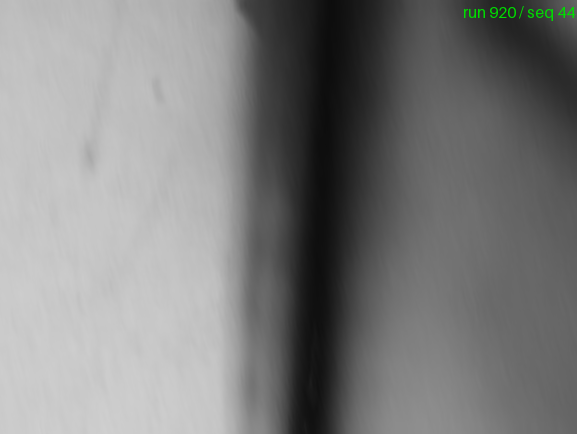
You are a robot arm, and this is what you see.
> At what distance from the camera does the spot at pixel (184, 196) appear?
11.9 inches
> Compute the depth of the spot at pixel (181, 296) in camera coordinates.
11.9 inches
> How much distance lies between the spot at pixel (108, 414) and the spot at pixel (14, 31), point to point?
6.1 inches
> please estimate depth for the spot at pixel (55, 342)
11.9 inches
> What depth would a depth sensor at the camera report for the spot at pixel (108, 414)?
11.9 inches
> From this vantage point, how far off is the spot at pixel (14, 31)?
11.9 inches
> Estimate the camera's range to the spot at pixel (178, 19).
11.9 inches
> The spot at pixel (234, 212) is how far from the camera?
11.9 inches
